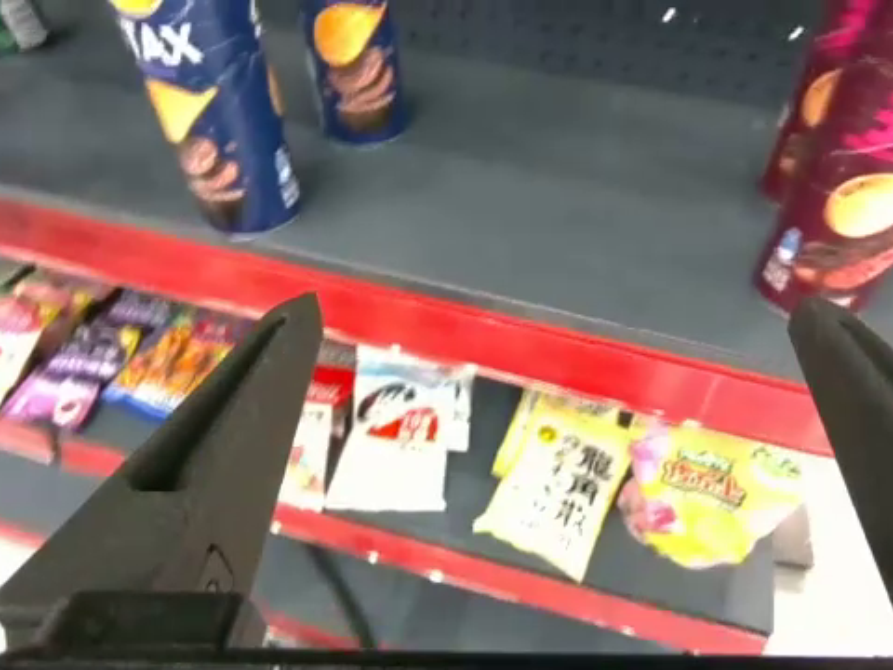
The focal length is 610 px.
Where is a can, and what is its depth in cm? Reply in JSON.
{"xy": [192, 38], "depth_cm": 28.5}
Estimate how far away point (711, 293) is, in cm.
36.4
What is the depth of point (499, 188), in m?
0.429
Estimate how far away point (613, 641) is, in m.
0.966
